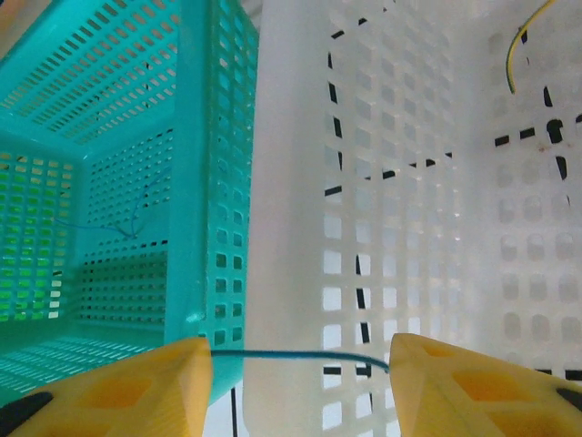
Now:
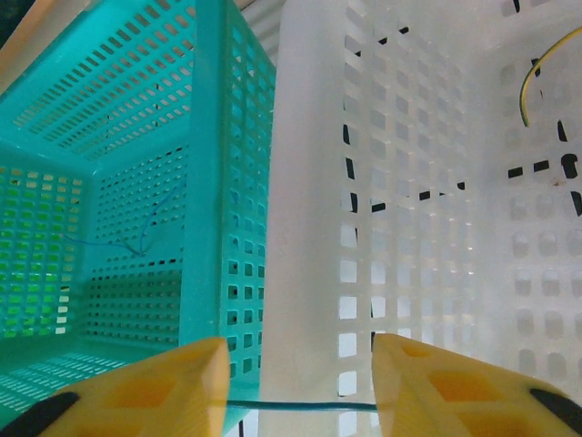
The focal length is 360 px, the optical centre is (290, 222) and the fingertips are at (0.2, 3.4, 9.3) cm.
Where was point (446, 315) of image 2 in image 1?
[432, 278]
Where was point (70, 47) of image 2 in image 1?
[56, 23]
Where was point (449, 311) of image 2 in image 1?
[436, 274]
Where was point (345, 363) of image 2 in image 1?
[329, 316]
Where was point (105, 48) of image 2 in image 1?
[92, 24]
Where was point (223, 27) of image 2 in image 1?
[208, 3]
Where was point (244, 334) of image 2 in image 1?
[233, 303]
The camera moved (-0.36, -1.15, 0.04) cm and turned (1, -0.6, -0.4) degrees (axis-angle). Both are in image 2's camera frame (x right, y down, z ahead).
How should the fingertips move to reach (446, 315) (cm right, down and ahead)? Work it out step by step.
Match in image 1: (432, 278)
Lens distortion: small
Corrected for the turn = (432, 278) rotated by (-1, 0.6, 0.4) degrees = (436, 286)
Parallax in y = 286 - 315 = -29 px
Pixels from centre = 286 - 222 = 64 px
Depth = (focal length * move down - pixels from centre * move ahead) / parallax = (360 * (-1.15) - 64 * 0.04) / (-29) = (-414 - 2.56) / (-29) = -416.56 / (-29) = 14.4 cm
Right of the camera = (x - centre x) * depth / focal length = (446 - 290) * 14.4 / 360 = 6.2 cm
Down from the camera = (y - centre y) * depth / focal length = (315 - 222) * 14.4 / 360 = 3.7 cm
Offset = (right, down, depth) - fingertips = (6.2, 3.7, 14.4) - (0.2, 3.4, 9.3) = (6.0, 0.3, 5.1) cm
Between the fingers? no
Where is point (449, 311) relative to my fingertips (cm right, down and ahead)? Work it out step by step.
Match in image 1: (436, 274)
Lens distortion: small
Corrected for the turn = (436, 274) rotated by (-1, 0.6, 0.4) degrees = (440, 282)
Parallax in y = 282 - 311 = -29 px
Pixels from centre = 282 - 222 = 60 px
Depth = (focal length * move down - pixels from centre * move ahead) / parallax = (360 * (-1.15) - 60 * 0.04) / (-29) = (-414 - 2.4) / (-29) = -416.4 / (-29) = 14.4 cm
Right of the camera = (x - centre x) * depth / focal length = (449 - 290) * 14.4 / 360 = 6.4 cm
Down from the camera = (y - centre y) * depth / focal length = (311 - 222) * 14.4 / 360 = 3.6 cm
Offset = (right, down, depth) - fingertips = (6.4, 3.6, 14.4) - (0.2, 3.4, 9.3) = (6.2, 0.2, 5.1) cm
Between the fingers? no
